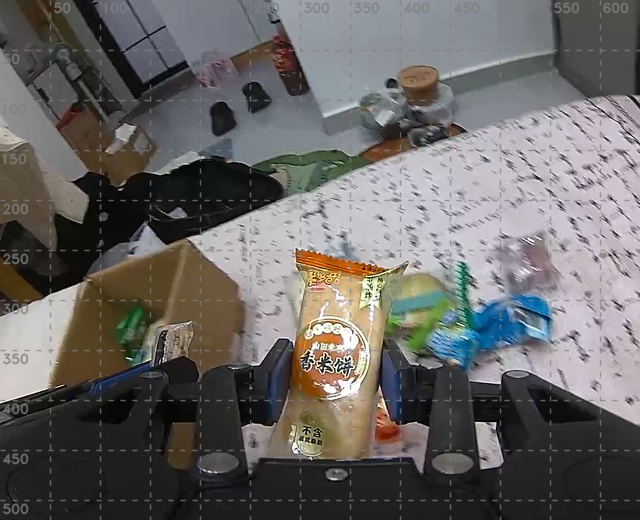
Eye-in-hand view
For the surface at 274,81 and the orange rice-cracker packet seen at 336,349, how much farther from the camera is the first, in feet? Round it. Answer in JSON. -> {"estimate_ft": 6}
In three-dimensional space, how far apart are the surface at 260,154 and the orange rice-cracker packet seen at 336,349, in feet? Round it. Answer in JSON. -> {"estimate_ft": 5}
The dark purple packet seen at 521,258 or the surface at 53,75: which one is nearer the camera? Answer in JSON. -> {"estimate": "dark purple packet seen at 521,258"}
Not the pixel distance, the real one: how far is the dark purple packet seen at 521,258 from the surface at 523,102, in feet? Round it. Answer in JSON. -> {"estimate_ft": 4}
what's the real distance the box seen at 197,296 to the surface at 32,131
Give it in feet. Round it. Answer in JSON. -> {"estimate_ft": 5}
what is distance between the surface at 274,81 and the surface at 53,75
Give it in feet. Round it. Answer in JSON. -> {"estimate_ft": 5}
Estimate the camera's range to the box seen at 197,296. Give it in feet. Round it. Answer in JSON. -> {"estimate_ft": 1}
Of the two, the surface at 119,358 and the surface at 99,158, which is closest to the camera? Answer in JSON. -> {"estimate": "surface at 119,358"}
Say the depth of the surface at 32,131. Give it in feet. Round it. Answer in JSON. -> {"estimate_ft": 4}
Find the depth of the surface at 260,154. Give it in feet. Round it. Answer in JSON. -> {"estimate_ft": 5}
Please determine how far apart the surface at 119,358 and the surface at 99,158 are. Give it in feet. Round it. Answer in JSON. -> {"estimate_ft": 5}
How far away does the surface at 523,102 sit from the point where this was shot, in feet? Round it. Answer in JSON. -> {"estimate_ft": 4}
